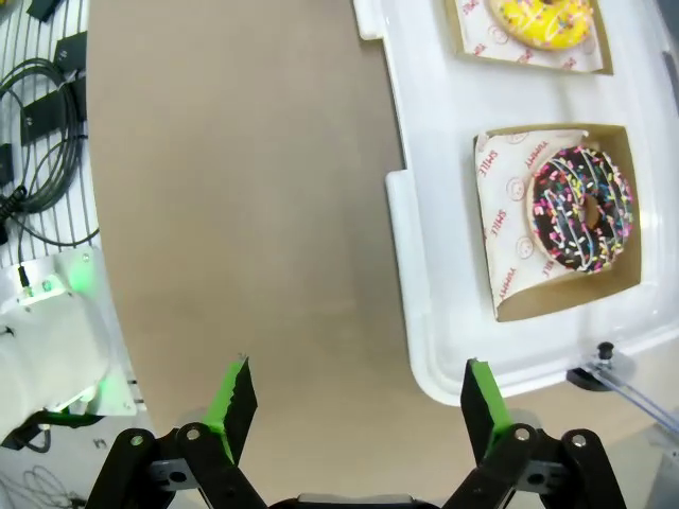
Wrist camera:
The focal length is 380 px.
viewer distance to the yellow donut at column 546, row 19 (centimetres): 22.5
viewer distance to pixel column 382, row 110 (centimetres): 27.2
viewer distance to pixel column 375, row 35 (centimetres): 24.0
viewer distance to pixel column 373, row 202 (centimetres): 28.3
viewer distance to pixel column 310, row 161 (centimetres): 27.9
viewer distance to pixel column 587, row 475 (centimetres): 6.8
